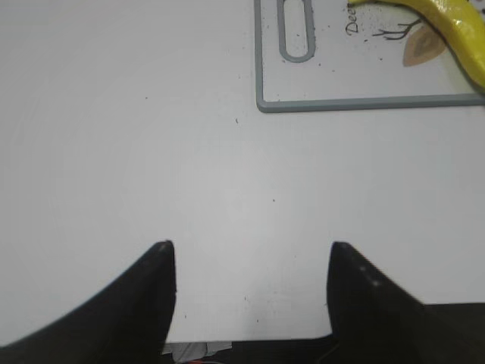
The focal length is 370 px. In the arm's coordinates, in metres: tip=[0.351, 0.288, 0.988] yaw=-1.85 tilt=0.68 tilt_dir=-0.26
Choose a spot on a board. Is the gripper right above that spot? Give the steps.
Board: at (364, 102)
Where the gripper would land: (251, 285)
Error right in the image ≈ 0.116 m
Error up in the image ≈ 0.183 m
Image right, in the arm's axes = (cos(yaw), sin(yaw)) = (cos(-1.85), sin(-1.85)) = (-0.276, -0.961)
Image up, in the arm's axes = (-sin(yaw), cos(yaw)) = (0.961, -0.276)
Move = error right × image right + error up × image up = 0.116 × (-0.276, -0.961) + 0.183 × (0.961, -0.276) = (0.144, -0.162) m
Target = tip + move = (0.351, 0.288) + (0.144, -0.162) = (0.495, 0.126) m
Length of the move = √(0.144² + (-0.162)²) = 0.217 m
Lined up (within 0.02 m)? 0.217 ≥ 0.02, so no
